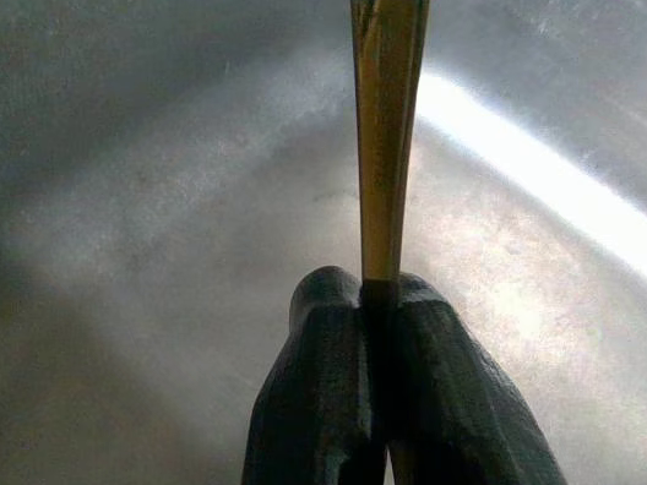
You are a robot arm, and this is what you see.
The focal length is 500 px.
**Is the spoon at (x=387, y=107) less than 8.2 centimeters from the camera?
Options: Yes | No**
Yes

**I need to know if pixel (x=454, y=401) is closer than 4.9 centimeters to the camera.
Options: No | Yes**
No

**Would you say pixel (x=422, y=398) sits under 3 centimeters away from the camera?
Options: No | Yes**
No

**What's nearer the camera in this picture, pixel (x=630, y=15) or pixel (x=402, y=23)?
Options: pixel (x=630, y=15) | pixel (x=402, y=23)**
pixel (x=402, y=23)

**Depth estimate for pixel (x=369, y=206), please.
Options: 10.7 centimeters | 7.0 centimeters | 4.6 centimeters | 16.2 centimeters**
7.0 centimeters

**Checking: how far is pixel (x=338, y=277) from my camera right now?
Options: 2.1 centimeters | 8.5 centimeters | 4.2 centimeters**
8.5 centimeters

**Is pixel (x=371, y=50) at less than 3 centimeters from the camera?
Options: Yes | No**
No

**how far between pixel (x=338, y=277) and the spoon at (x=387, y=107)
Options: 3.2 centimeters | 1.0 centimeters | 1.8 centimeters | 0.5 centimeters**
3.2 centimeters

